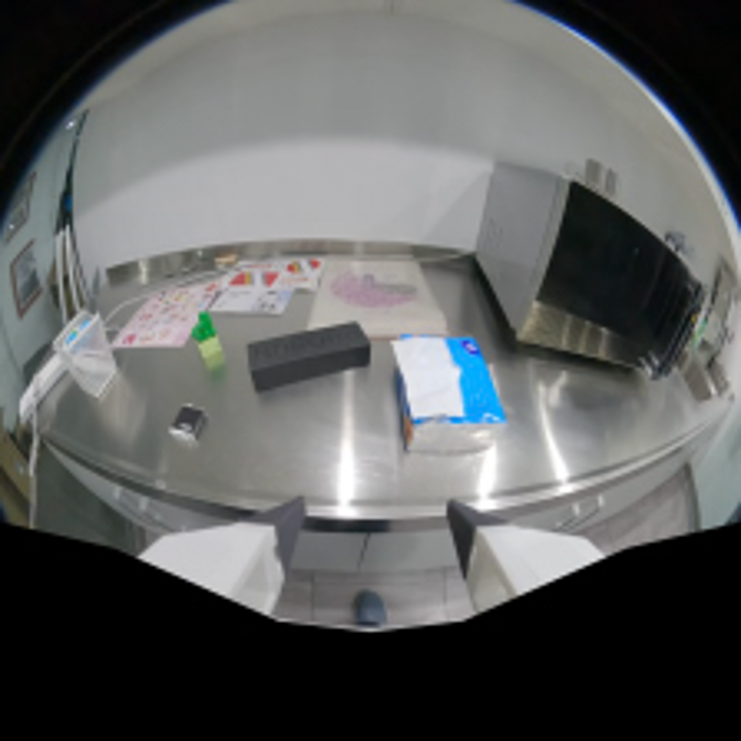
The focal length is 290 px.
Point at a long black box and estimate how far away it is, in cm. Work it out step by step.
Position in the image: (309, 355)
Edges: (249, 369), (367, 339)
Size in the image = √((367 − 249)² + (369 − 339)²) = 122 px
Real size ≈ 15.5 cm
Distance = focal length × real size ÷ size in the image = 290 × 15.5 ÷ 122 = 36.8 cm
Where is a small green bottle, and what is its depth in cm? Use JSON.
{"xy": [206, 339], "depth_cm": 37.3}
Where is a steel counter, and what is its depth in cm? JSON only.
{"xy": [332, 448], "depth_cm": 29.9}
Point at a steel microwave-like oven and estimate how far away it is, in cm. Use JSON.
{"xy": [587, 272], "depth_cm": 41.5}
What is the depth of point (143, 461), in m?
0.250
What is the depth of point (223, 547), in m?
0.072
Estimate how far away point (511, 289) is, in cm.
44.3
